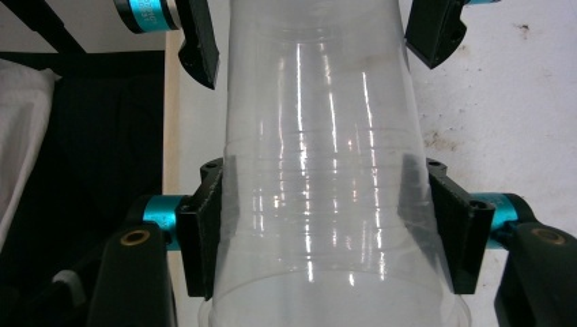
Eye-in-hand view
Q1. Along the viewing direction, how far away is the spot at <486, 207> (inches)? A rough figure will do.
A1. 3 in

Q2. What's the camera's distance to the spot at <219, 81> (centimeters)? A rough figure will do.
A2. 22 cm

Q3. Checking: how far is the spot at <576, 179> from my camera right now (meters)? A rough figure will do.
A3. 0.19 m

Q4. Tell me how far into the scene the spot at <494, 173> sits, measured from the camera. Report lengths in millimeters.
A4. 190 mm

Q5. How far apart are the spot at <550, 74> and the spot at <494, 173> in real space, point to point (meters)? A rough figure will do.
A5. 0.09 m

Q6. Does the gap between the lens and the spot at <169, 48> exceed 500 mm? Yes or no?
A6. no

